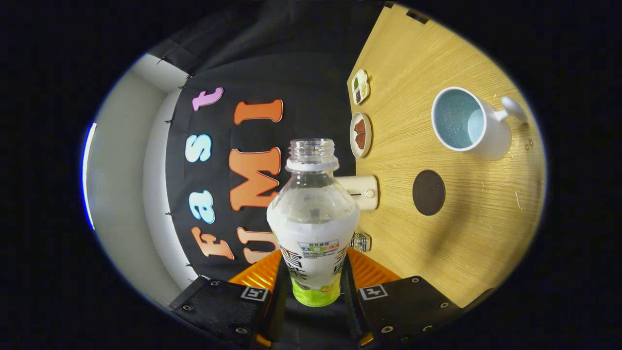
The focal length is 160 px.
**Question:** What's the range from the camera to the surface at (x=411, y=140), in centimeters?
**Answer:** 31.4

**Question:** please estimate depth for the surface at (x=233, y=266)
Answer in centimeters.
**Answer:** 81.3

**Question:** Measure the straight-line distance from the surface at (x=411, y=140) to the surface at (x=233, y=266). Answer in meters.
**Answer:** 1.197

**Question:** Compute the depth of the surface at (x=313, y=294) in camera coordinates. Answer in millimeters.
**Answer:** 116

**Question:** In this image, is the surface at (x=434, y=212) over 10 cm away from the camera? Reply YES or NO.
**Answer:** YES.

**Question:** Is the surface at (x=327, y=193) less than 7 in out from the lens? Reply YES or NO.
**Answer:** YES.

